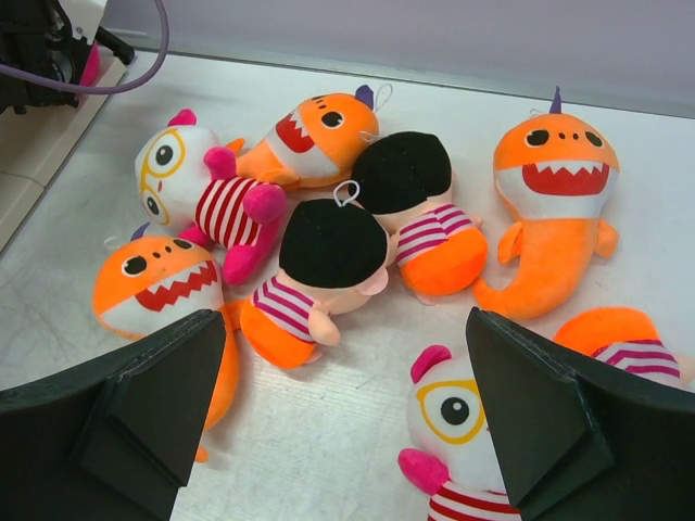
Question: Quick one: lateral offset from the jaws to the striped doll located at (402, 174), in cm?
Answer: 5.8 centimeters right to line up with the striped doll located at (402, 174).

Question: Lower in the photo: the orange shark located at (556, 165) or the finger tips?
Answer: In the photo, the finger tips appear lower than the orange shark located at (556, 165).

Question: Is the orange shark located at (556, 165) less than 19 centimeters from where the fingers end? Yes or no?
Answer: no

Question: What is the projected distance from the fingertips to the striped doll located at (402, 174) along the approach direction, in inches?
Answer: The striped doll located at (402, 174): 9.8 inches.

